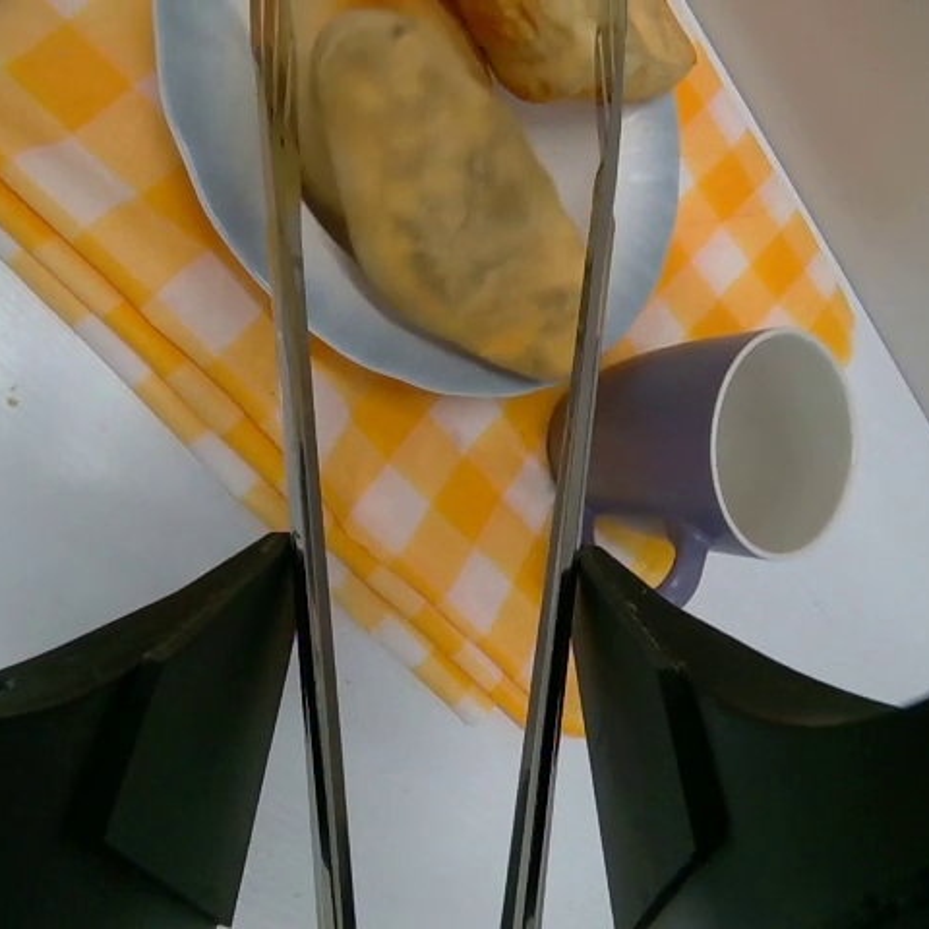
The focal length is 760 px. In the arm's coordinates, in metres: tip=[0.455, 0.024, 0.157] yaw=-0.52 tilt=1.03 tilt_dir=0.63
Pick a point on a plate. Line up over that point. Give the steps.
Plate: pixel (209, 88)
Where the gripper would land: (225, 523)
Gap right in the picture ≈ -0.020 m
Gap up in the picture ≈ 0.129 m
Picture right, in the arm's axes = (cos(yaw), sin(yaw)) = (cos(-0.52), sin(-0.52)) = (0.868, -0.497)
Picture up, in the arm's axes = (-sin(yaw), cos(yaw)) = (0.497, 0.868)
Move = gap right * picture right + gap up * picture up = -0.020 * (0.868, -0.497) + 0.129 * (0.497, 0.868) = (0.047, 0.122) m
New position = tip + move = (0.455, 0.024) + (0.047, 0.122) = (0.502, 0.146) m
Distance to move = sqrt(0.047^2 + 0.122^2) = 0.131 m
Lined up to begin with (within 0.02 m)? 0.131 >= 0.02, so no
